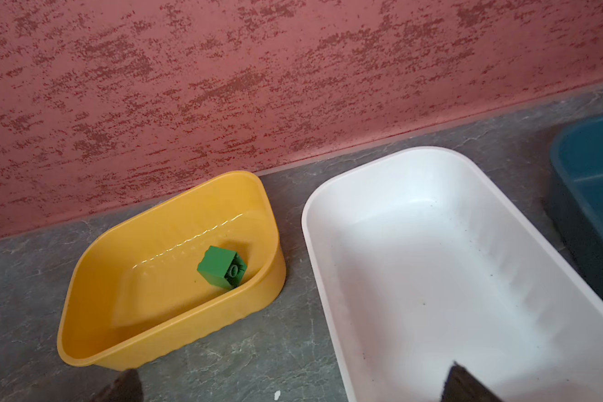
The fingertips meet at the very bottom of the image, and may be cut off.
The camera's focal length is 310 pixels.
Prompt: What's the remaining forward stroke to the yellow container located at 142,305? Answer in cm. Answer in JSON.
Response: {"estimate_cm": 23.0}

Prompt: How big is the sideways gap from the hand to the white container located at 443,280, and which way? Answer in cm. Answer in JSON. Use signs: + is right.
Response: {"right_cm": 14.6}

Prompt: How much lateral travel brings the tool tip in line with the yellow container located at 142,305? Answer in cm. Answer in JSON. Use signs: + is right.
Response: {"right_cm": -17.5}

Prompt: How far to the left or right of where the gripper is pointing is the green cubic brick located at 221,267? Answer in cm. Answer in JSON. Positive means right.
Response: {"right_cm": -6.9}

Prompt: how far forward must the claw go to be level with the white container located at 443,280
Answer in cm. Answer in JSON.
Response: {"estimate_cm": 16.3}

